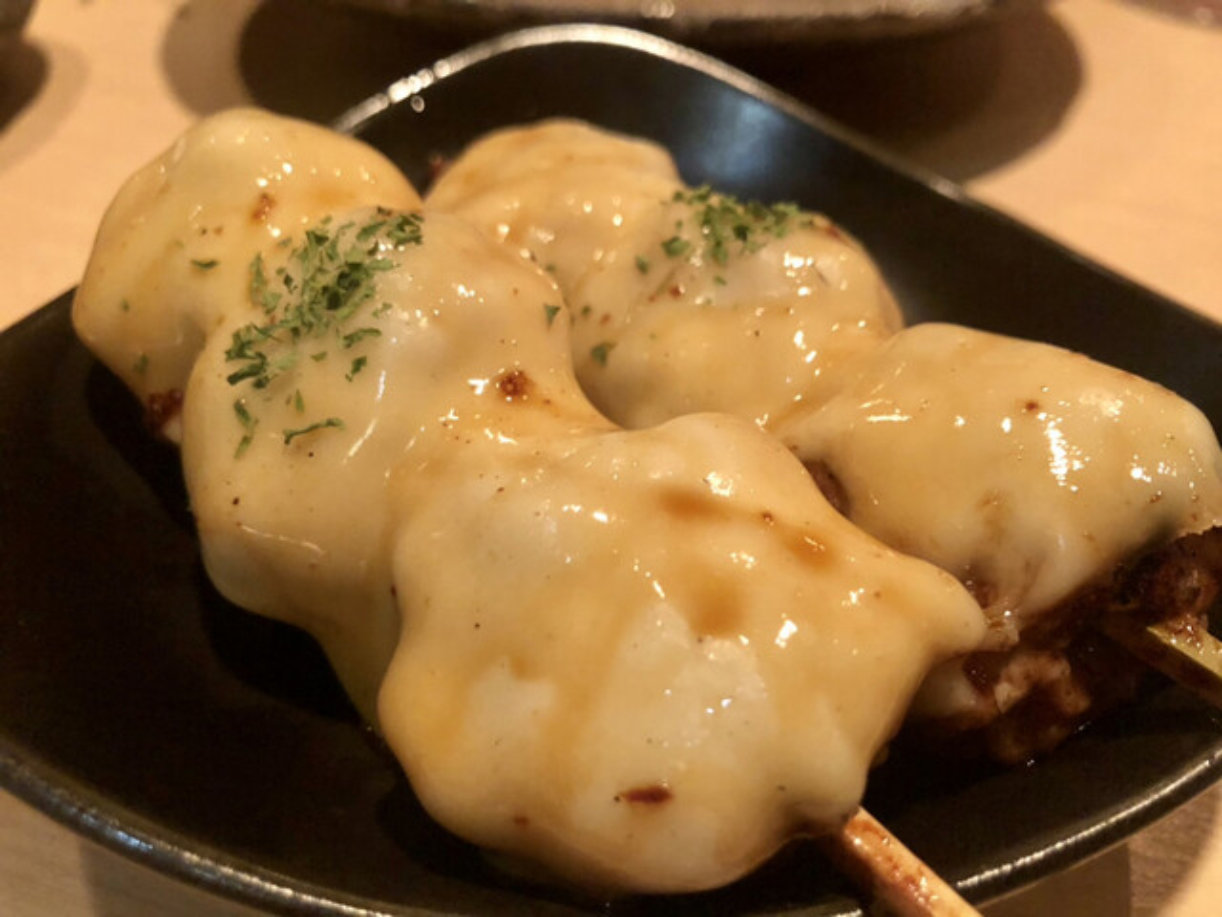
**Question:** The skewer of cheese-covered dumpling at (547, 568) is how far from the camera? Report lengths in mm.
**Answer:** 208 mm

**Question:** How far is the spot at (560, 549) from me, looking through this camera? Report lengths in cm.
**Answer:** 20.8 cm

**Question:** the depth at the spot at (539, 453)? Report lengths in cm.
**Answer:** 22.0 cm

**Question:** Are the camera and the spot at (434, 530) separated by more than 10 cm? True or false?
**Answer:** True

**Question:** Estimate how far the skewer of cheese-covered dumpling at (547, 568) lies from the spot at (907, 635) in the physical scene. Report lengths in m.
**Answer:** 0.040 m

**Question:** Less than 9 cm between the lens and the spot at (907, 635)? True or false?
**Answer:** False

